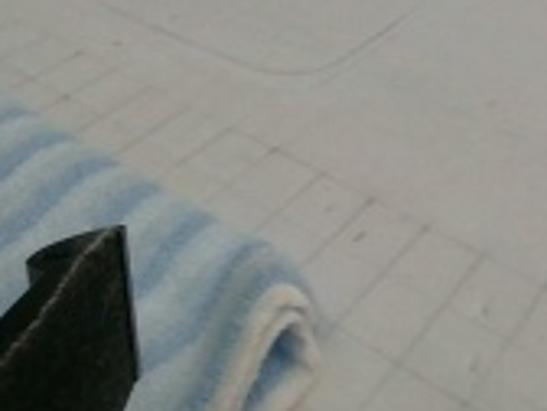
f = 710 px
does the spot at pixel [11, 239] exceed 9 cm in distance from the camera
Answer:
yes
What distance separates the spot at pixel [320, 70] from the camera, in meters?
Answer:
0.276 m
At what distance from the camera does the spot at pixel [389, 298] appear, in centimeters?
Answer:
19.1 cm
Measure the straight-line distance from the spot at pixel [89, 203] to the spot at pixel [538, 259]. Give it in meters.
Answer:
0.133 m
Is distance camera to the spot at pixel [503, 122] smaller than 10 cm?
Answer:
no
